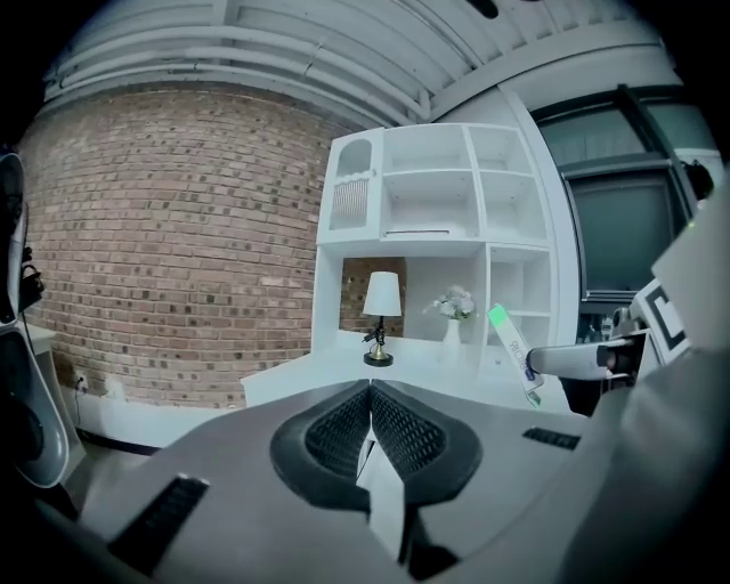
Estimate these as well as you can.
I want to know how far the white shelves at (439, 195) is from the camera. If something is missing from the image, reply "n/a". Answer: About 0.780m.
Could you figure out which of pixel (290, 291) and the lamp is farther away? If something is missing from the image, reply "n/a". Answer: Pixel (290, 291).
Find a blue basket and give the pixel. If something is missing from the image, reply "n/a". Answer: n/a
